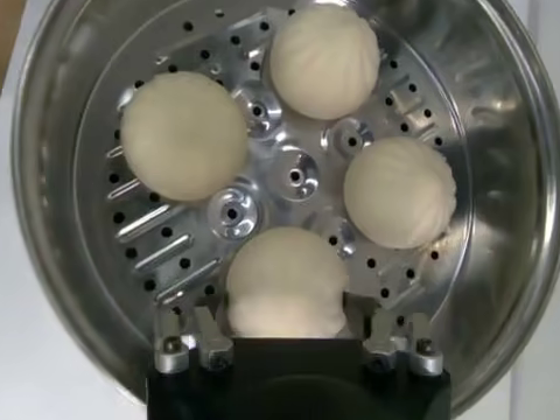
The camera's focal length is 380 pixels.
Q: Of the two, the basket floor near (287, 176) and pixel (15, 14), which one is farther back?
A: My answer is pixel (15, 14).
Q: What depth would a depth sensor at the camera report for pixel (412, 195) (meters)?
A: 0.233 m.
Q: how far away is pixel (399, 263) from the camera in this shot
Use meters.
A: It's about 0.273 m away.
Q: In this picture, how far from the camera is pixel (475, 342) (meters)?
A: Maybe 0.224 m.
Q: distance the basket floor near (287, 176) and pixel (319, 203)
Use meters.
A: My estimate is 0.029 m.
